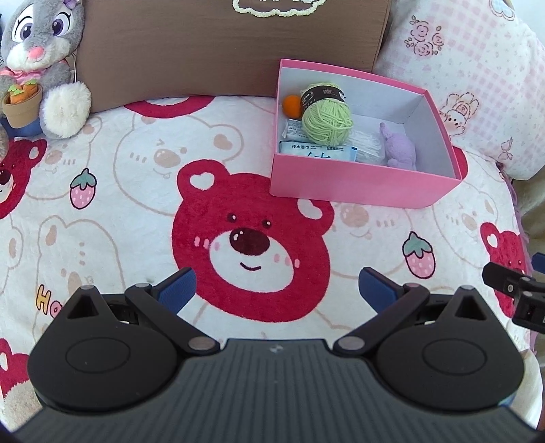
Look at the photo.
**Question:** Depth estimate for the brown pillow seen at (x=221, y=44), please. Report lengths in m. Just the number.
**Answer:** 0.358

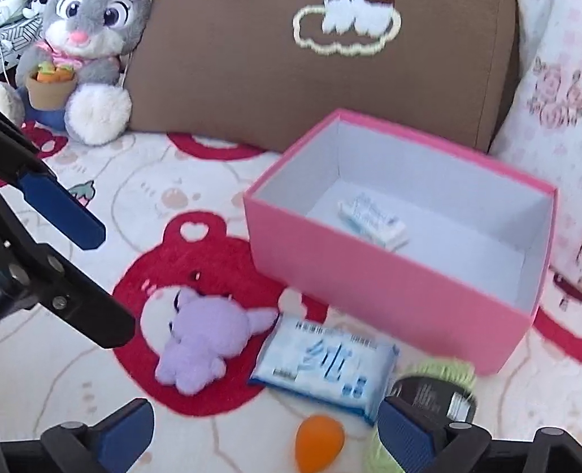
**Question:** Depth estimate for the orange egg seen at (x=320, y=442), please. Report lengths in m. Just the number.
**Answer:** 0.302

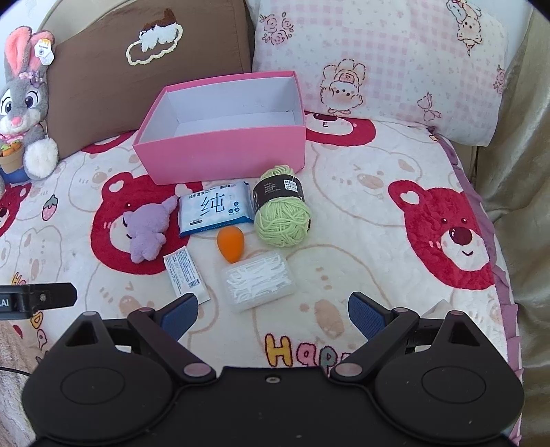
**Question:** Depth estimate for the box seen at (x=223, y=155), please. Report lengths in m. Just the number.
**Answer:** 0.397

